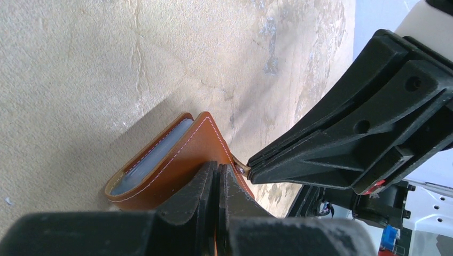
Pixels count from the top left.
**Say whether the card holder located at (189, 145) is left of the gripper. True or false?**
true

